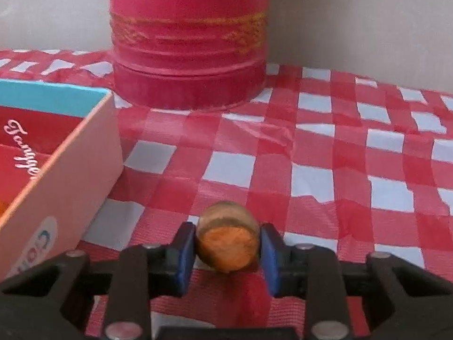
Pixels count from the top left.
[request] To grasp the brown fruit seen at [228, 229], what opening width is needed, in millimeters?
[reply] around 23 mm
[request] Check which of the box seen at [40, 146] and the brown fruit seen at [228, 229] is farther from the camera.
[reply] the box
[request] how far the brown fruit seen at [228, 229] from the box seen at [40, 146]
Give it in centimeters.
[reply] around 17.1 cm
